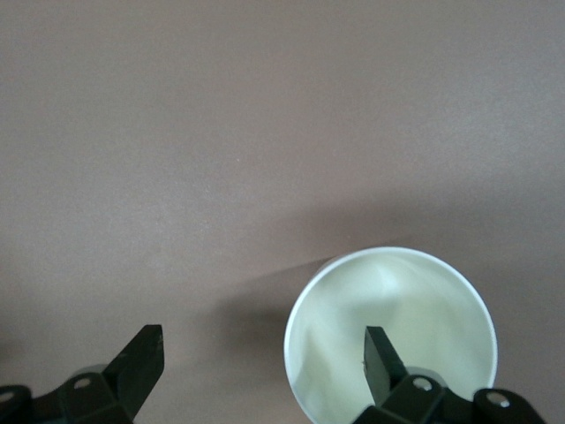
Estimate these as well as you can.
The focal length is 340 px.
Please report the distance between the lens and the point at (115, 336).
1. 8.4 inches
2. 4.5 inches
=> 1
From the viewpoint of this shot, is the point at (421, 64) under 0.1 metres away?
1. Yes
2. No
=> 2
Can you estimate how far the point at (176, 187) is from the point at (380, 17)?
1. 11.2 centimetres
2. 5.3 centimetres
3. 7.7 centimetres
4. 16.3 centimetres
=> 4
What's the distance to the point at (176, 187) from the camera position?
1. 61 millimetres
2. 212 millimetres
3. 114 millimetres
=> 2
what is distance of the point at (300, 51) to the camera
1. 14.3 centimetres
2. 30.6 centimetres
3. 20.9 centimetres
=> 3
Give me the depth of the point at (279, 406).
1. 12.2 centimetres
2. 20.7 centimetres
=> 2
